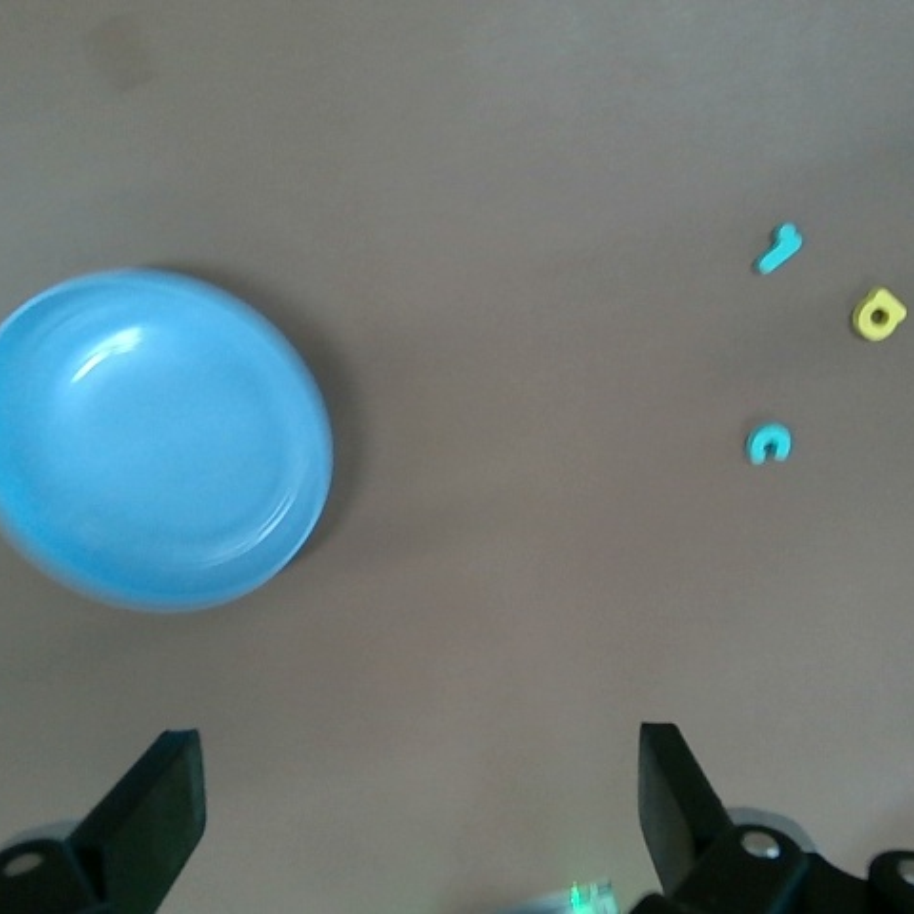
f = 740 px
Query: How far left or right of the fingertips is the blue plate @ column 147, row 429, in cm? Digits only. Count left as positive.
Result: +17.8
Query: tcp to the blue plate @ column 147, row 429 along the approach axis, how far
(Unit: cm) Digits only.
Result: 26.7
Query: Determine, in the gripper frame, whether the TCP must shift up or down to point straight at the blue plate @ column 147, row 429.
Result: up
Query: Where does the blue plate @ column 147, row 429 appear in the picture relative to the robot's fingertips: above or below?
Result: above
